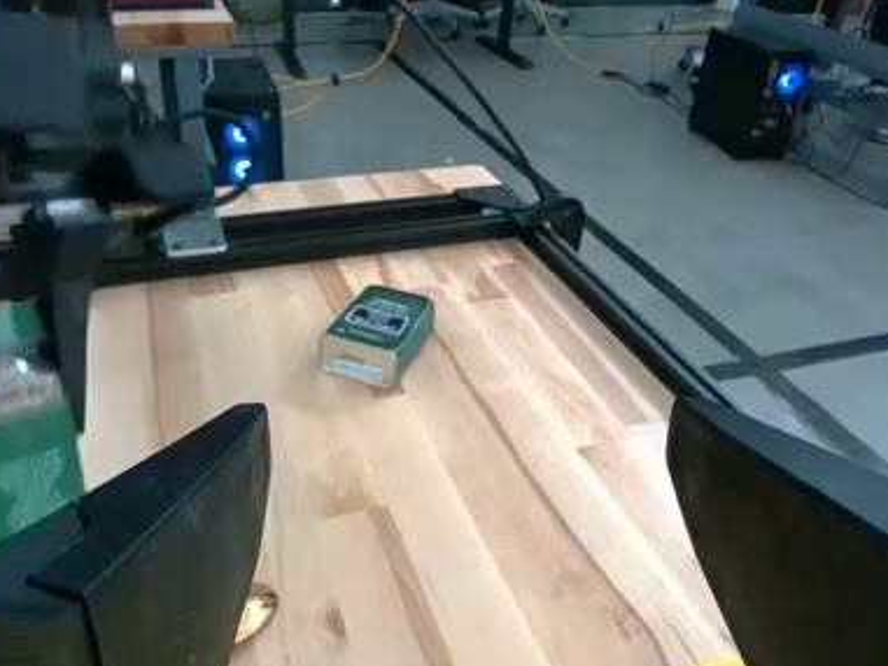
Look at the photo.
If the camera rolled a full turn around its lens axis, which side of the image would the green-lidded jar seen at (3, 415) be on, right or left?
left
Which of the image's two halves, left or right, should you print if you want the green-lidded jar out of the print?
right
